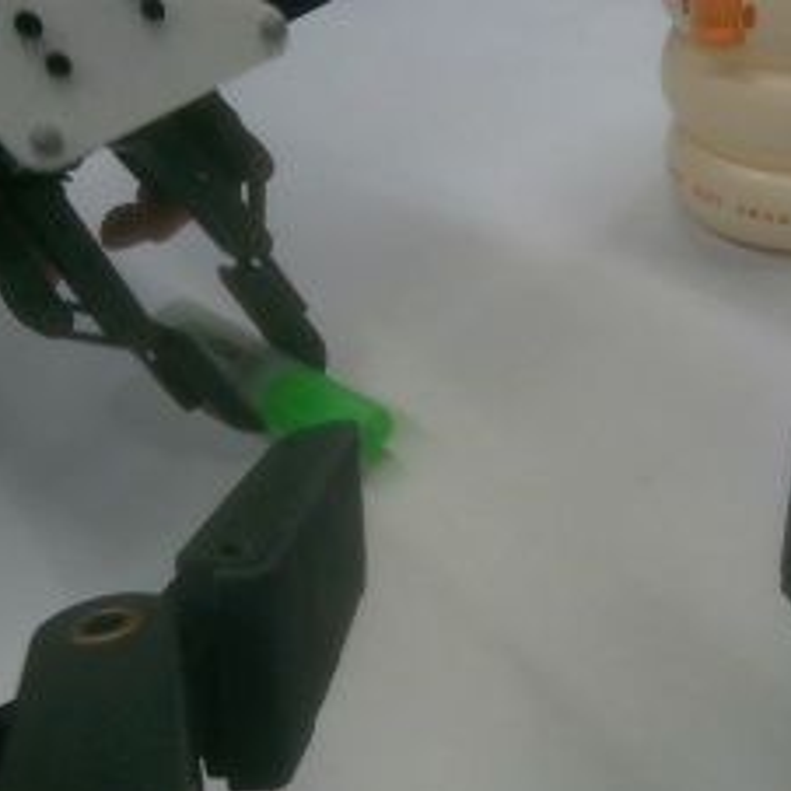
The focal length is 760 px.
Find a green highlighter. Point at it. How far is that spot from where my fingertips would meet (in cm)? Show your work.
Where the fingertips would meet: pixel (566, 464), depth ≈ 11.2 cm
Green highlighter: pixel (281, 393), depth ≈ 23.5 cm
Forward = object depth - fingertip depth = 23.5 - 11.2 = 12.3 cm
Right of the fingertips ≈ -7.8 cm
Down from the fingertips ≈ -1.5 cm
Total distance = √(forward² + right² + down²) = √(12.3² + (-7.8)² + (-1.5)²) = 14.6 cm
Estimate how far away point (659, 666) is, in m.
0.177
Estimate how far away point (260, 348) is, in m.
0.255
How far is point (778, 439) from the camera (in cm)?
21.2
